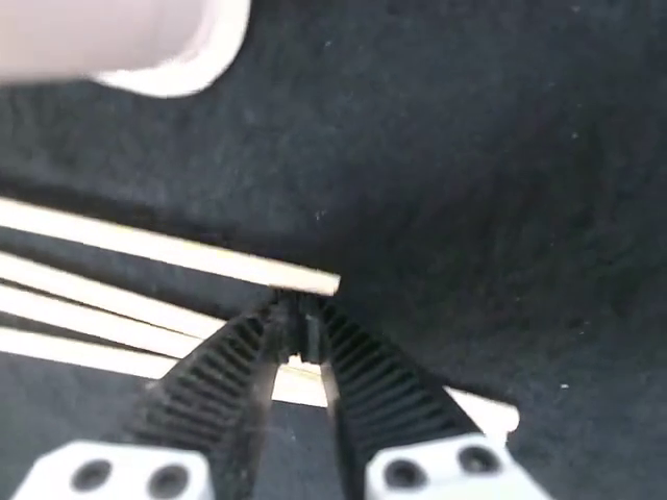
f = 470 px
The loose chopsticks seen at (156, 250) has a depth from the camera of 12 centimetres.
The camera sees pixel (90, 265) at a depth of 12 centimetres.
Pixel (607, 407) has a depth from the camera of 13 centimetres.
